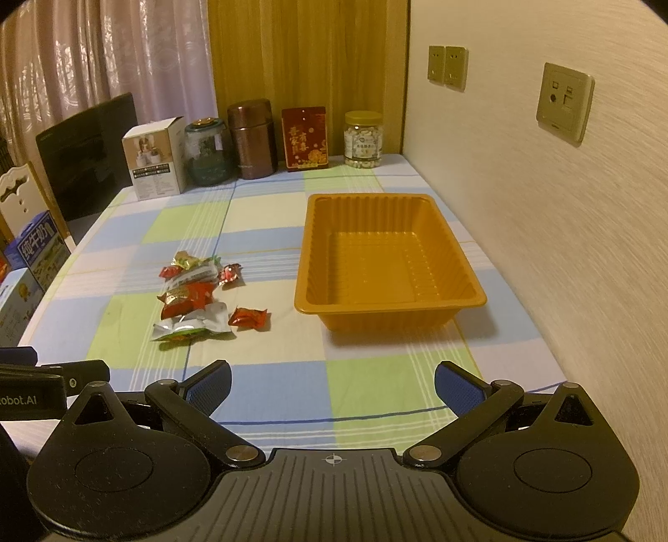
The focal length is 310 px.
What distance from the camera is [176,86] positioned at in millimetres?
1223

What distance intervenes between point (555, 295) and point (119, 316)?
2.033ft

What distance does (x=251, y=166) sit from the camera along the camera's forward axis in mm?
707

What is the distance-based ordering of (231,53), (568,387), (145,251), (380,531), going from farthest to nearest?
1. (231,53)
2. (145,251)
3. (568,387)
4. (380,531)

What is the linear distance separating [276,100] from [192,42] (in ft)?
3.22

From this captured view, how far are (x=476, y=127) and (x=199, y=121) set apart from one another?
61.4cm

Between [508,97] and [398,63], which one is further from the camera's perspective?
[398,63]

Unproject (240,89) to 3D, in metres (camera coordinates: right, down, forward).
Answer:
(-0.230, -0.506, 0.652)

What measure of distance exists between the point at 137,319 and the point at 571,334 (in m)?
0.59

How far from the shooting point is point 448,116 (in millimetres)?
532

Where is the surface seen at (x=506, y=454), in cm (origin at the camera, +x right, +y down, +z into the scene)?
(3.7, 3.5, 5.2)

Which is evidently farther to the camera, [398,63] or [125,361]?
[398,63]

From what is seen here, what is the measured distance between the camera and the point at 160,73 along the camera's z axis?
1134 millimetres

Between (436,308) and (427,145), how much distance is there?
1.679 ft

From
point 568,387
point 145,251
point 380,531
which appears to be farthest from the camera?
point 145,251

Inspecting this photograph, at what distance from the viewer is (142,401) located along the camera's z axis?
0.07 metres

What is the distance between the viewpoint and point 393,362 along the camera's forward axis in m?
0.34

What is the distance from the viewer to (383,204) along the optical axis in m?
0.51

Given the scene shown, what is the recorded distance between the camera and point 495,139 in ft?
1.32

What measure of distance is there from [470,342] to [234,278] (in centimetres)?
33.5

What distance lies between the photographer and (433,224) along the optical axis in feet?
1.52

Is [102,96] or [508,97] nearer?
[508,97]

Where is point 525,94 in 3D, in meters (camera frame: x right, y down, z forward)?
(0.263, -0.265, 0.302)
